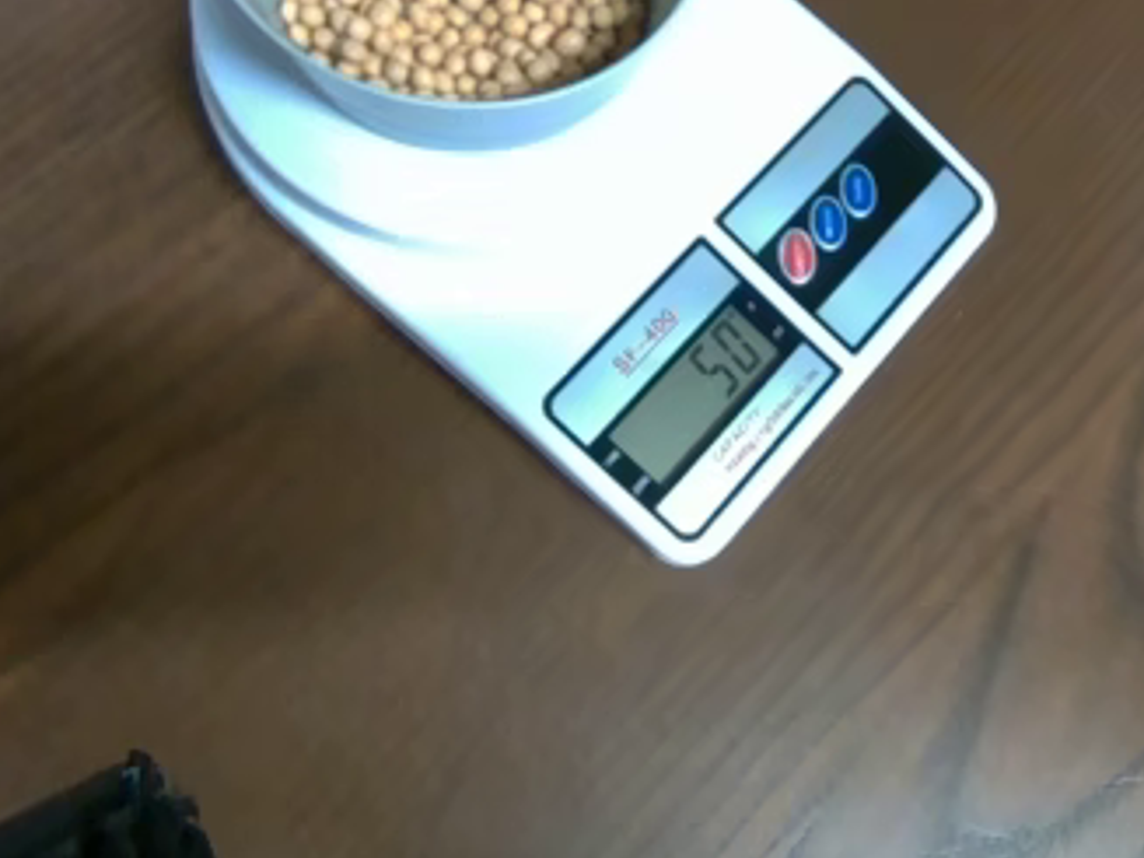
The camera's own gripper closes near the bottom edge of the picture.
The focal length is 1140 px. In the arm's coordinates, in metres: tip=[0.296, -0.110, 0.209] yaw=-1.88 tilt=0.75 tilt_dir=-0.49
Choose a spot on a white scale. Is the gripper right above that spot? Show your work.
White scale: pixel (669, 271)
Going straight down, the gripper lands at: (599, 790)
Error right in the image ≈ 0.012 m
Error up in the image ≈ 0.138 m
Image right, in the arm's axes = (cos(yaw), sin(yaw)) = (cos(-1.88), sin(-1.88)) = (-0.304, -0.953)
Image up, in the arm's axes = (-sin(yaw), cos(yaw)) = (0.953, -0.304)
Move = error right · image right + error up · image up = 0.012 · (-0.304, -0.953) + 0.138 · (0.953, -0.304) = (0.128, -0.053) m
Target = tip + move = (0.296, -0.110) + (0.128, -0.053) = (0.424, -0.163) m
Length of the move = √(0.128² + (-0.053)²) = 0.139 m
Lined up (within 0.02 m)? 0.139 ≥ 0.02, so no
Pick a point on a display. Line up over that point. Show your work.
Display: pixel (708, 376)
Going straight down, the gripper lands at: (599, 790)
Error right in the image ≈ 0.024 m
Error up in the image ≈ 0.109 m
Image right, in the arm's axes = (cos(yaw), sin(yaw)) = (cos(-1.88), sin(-1.88)) = (-0.304, -0.953)
Image up, in the arm's axes = (-sin(yaw), cos(yaw)) = (0.953, -0.304)
Move = error right · image right + error up · image up = 0.024 · (-0.304, -0.953) + 0.109 · (0.953, -0.304) = (0.097, -0.056) m
Target = tip + move = (0.296, -0.110) + (0.097, -0.056) = (0.393, -0.166) m
Length of the move = √(0.097² + (-0.056)²) = 0.112 m
Lined up already (within 0.02 m)? 0.112 ≥ 0.02, so no
